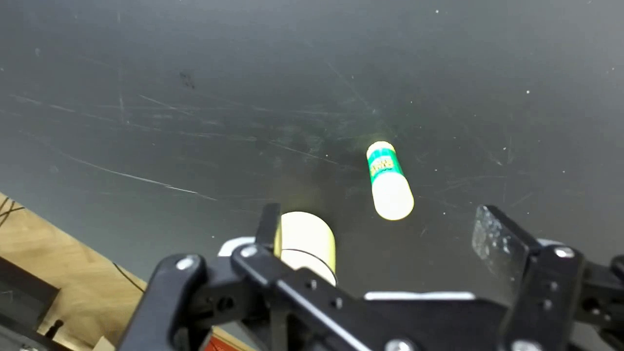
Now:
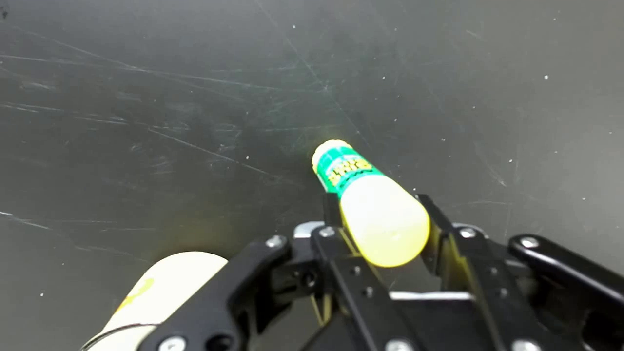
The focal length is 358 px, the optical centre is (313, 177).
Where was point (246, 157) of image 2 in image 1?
[326, 155]
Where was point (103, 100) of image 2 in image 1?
[243, 127]
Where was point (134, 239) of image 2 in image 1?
[262, 205]
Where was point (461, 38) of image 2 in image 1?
[463, 73]
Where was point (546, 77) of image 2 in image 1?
[527, 92]
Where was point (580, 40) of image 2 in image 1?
[552, 65]
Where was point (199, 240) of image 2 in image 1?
[300, 204]
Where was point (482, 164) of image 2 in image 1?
[483, 151]
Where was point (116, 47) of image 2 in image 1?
[250, 98]
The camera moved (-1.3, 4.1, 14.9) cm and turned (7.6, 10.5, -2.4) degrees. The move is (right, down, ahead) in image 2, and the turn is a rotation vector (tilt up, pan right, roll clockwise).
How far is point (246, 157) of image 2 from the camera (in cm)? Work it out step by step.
Same point in image 1: (326, 155)
Lens distortion: small
With the camera's turn undone = (326, 155) rotated by (-7.6, -10.5, 2.4) degrees = (260, 202)
Shift in y = 202 - 157 = 45 px
Pixels from centre = 202 - 177 = 25 px
Depth = (focal length * move down - pixels from centre * move ahead) / shift = (358 * 4.1 - 25 * 14.9) / 45 = (1467.8 - 372.5) / 45 = 1095.3 / 45 = 24.3 cm
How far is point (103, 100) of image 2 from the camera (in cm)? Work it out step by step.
Same point in image 1: (243, 127)
Lens distortion: small
With the camera's turn undone = (243, 127) rotated by (-7.6, -10.5, 2.4) degrees = (174, 169)
Shift in x = 174 - 103 = 71 px
Pixels from centre = 174 - 313 = -139 px
Depth = (focal length * move right - pixels from centre * move ahead) / shift = (358 * (-1.3) - (-139) * 14.9) / 71 = (-465.4 - (-2071.1)) / 71 = 1605.7 / 71 = 22.6 cm
